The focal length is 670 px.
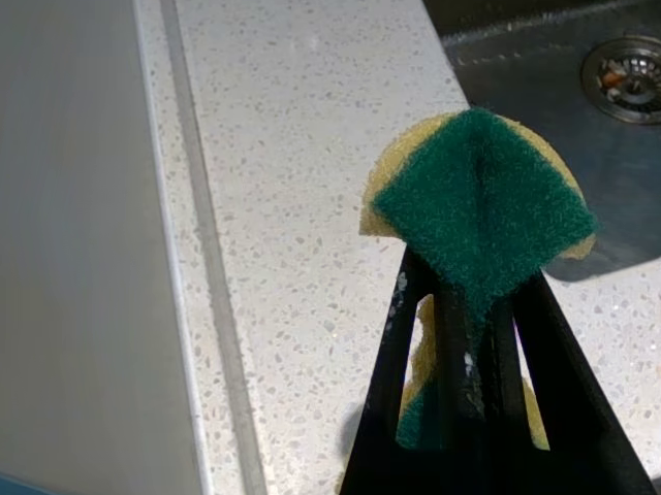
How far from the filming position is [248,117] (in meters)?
0.403

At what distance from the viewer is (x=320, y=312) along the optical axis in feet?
1.083

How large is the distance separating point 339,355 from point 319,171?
0.359 feet

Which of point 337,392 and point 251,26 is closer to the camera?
point 337,392

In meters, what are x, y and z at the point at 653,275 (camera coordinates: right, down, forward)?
(0.161, 0.014, 0.318)

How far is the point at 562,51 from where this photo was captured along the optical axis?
2.299 ft

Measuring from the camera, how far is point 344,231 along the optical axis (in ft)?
1.153

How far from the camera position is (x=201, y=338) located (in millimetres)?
315

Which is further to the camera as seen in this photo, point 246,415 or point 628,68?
point 628,68

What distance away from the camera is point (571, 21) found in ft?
2.339

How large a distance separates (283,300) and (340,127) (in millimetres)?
114

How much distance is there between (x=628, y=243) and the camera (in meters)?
0.577

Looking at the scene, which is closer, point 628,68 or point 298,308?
point 298,308

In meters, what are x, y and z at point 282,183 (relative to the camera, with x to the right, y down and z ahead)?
(-0.025, -0.035, 0.374)

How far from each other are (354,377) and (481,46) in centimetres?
50.6

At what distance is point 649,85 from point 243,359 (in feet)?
1.821

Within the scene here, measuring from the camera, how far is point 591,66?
687 mm
